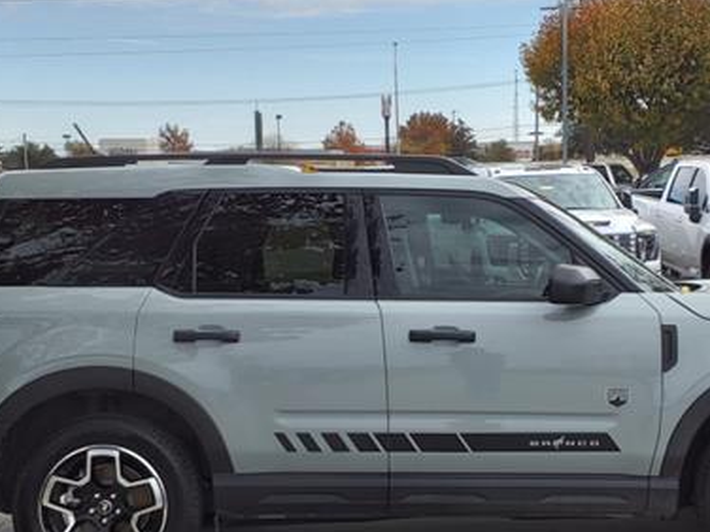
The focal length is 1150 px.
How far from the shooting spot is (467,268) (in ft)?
16.0

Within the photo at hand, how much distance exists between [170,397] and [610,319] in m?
1.86

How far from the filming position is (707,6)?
38.3 m

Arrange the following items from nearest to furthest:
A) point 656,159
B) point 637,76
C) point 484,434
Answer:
point 484,434, point 637,76, point 656,159

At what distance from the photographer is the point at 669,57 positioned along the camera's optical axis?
37.3m

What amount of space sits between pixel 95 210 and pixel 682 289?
2.61 meters

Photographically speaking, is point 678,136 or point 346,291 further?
point 678,136

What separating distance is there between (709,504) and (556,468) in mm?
659

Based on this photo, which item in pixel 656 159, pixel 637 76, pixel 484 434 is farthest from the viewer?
pixel 656 159

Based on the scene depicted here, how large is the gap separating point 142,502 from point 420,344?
4.47 feet

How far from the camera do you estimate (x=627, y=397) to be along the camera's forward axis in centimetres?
465

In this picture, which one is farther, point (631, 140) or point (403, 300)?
point (631, 140)

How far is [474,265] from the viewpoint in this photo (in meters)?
4.88

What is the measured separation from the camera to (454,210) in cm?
496

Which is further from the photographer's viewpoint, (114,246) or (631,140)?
(631,140)

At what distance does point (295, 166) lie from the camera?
5.24 m

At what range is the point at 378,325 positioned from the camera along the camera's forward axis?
4.76 meters

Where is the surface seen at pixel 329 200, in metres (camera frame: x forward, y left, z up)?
(5.01, 0.11, 0.28)

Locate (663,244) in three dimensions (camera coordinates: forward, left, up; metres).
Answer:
(15.81, -4.32, 0.31)

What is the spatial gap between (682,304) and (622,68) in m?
34.9

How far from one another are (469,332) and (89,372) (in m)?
1.59

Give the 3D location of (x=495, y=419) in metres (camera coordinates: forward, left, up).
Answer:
(4.70, -0.58, -0.64)

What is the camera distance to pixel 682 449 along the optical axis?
15.3ft
